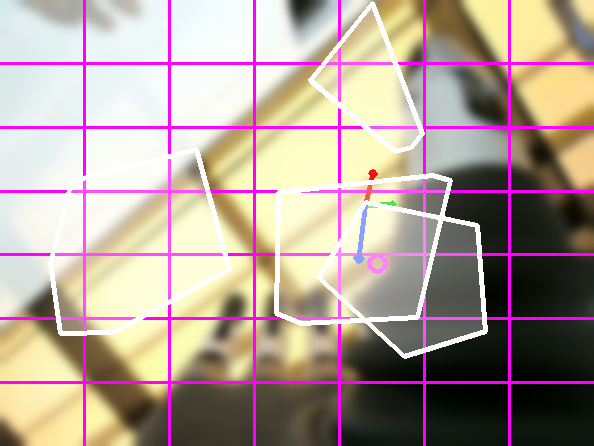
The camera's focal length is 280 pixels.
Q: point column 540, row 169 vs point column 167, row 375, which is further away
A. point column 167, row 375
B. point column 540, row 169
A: A
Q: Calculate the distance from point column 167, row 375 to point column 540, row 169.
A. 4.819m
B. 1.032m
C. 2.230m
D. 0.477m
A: B
